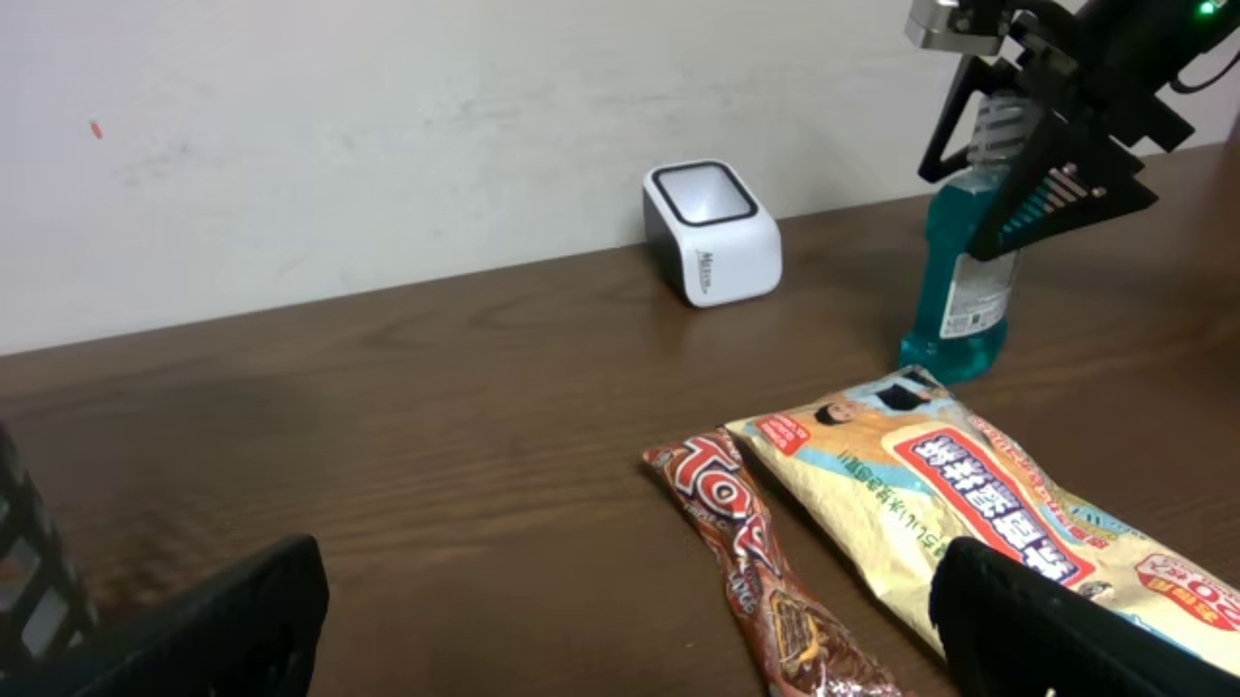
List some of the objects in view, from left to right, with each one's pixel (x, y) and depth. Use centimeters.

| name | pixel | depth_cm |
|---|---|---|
| white square scanner | [706, 233] | 49.4 |
| brown snack packet | [801, 649] | 23.7 |
| yellow snack bag | [894, 467] | 28.8 |

